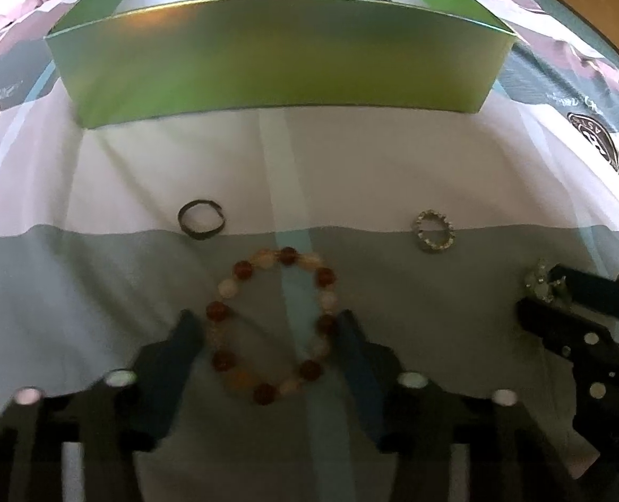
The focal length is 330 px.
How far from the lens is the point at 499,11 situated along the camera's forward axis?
1.210ft

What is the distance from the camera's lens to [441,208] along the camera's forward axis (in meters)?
0.159

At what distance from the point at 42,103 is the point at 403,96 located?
0.863ft

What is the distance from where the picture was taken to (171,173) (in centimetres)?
14.9

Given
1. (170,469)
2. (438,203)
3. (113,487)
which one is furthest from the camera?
(438,203)

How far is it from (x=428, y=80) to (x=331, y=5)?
80 mm

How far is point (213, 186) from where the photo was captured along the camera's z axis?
149mm

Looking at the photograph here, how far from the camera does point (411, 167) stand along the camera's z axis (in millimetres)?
169

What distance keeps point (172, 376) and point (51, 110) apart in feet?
0.681

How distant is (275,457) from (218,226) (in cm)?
9.9

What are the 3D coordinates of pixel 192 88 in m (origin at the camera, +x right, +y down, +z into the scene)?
(-0.062, -0.089, 0.154)

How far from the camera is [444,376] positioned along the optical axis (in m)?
0.121

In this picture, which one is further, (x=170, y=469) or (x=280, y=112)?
(x=280, y=112)

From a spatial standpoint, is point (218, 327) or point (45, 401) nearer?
point (45, 401)

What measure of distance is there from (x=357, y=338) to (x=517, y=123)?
0.740ft

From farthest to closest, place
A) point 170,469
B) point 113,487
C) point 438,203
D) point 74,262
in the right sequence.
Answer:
point 438,203, point 74,262, point 170,469, point 113,487

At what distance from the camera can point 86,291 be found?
11.7cm

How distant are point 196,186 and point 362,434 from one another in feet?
0.431

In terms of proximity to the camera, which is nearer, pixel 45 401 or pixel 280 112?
pixel 45 401

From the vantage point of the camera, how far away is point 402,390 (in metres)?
0.077

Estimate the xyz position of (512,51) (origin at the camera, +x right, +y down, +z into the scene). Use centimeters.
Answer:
(25.1, -22.6, 27.7)

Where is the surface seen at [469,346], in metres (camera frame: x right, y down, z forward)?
(0.072, 0.042, 0.128)

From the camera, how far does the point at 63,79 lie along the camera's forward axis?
12.2 centimetres
